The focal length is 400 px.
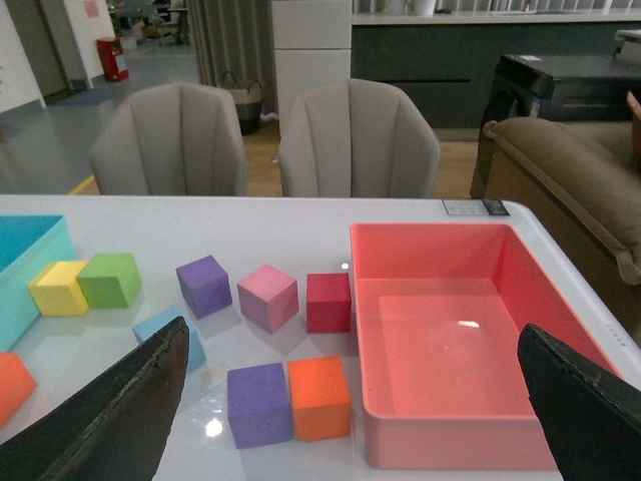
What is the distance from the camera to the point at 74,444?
6.1 centimetres

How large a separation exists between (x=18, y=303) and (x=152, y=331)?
22.4 centimetres

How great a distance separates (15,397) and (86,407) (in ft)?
1.708

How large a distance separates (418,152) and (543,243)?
0.399 metres

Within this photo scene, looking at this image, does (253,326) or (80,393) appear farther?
(253,326)

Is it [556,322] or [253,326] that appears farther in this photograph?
[253,326]

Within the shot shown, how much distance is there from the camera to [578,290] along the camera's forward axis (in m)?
0.635

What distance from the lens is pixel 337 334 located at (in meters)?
0.565

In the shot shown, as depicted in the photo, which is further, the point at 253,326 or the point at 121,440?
the point at 253,326

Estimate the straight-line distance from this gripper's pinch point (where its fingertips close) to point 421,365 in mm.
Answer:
448

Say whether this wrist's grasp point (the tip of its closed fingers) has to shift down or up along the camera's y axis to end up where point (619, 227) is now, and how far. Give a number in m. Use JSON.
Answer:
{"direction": "up", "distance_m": 0.065}

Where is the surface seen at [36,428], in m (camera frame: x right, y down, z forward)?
(-0.046, 0.030, 0.064)

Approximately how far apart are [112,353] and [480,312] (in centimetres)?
52.4

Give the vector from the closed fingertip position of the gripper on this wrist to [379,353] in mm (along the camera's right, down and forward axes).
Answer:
(69, 121, 429)

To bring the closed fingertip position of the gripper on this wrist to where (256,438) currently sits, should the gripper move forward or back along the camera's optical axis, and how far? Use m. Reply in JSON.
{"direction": "forward", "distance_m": 0.317}

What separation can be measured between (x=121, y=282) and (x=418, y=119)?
2.609 ft

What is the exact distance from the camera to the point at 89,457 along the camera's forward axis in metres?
0.063

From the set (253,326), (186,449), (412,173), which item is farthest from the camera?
(412,173)

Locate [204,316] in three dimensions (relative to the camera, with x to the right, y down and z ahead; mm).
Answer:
(-172, 105, 591)

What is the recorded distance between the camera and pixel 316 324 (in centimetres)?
55.5

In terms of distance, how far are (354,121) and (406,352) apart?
2.333 feet

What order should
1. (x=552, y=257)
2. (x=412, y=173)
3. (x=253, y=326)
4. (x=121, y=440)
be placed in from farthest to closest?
1. (x=412, y=173)
2. (x=552, y=257)
3. (x=253, y=326)
4. (x=121, y=440)

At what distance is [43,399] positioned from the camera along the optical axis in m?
0.475

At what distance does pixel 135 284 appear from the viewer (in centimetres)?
63.1

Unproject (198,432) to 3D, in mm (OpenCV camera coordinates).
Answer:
(-136, 208, 441)

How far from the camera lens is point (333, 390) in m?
0.414

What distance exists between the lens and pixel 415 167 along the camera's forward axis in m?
1.048
